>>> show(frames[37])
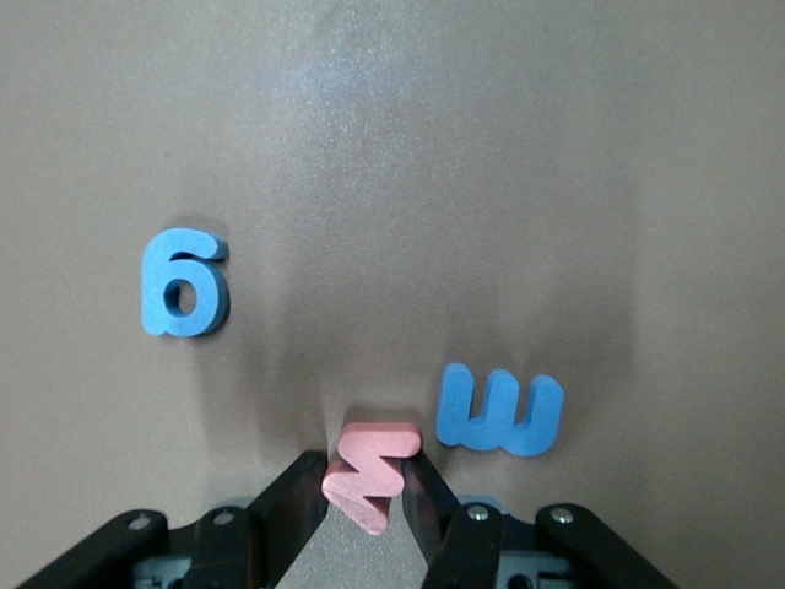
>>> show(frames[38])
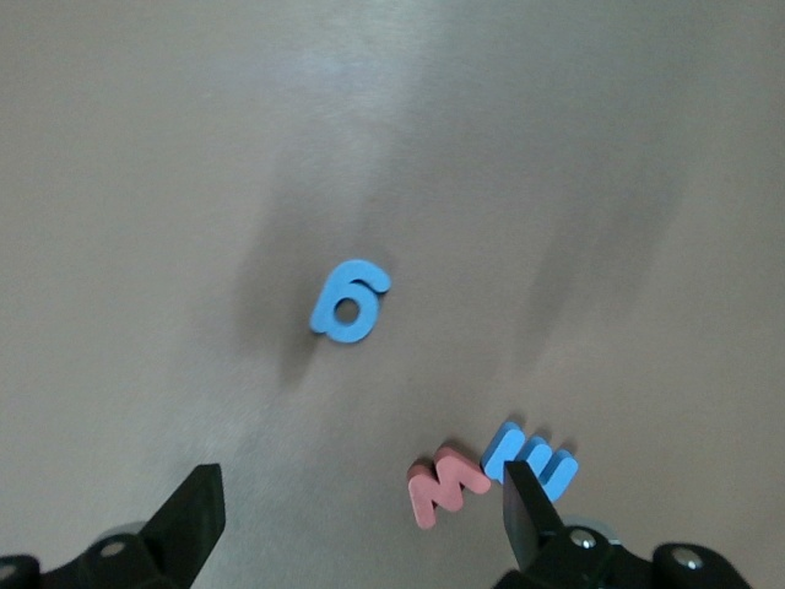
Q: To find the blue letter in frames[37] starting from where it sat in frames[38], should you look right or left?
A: left
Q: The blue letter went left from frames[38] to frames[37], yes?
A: yes
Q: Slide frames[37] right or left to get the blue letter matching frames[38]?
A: right
